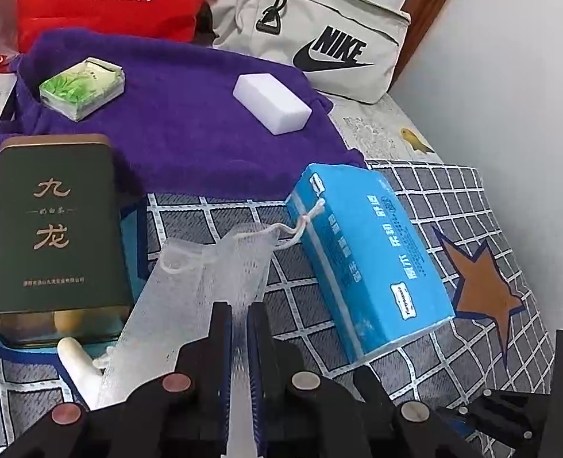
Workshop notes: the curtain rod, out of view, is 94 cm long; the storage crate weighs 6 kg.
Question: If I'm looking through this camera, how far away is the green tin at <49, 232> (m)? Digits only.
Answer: 0.151

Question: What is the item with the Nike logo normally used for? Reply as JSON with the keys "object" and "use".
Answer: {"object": "bag", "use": "carrying belongings"}

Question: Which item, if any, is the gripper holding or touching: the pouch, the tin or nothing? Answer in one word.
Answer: Pouch

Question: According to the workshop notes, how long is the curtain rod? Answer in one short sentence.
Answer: The curtain rod is 94 cm long.

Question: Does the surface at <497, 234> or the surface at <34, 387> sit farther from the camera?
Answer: surface at <497, 234>

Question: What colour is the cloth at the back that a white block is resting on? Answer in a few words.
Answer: Deep purple

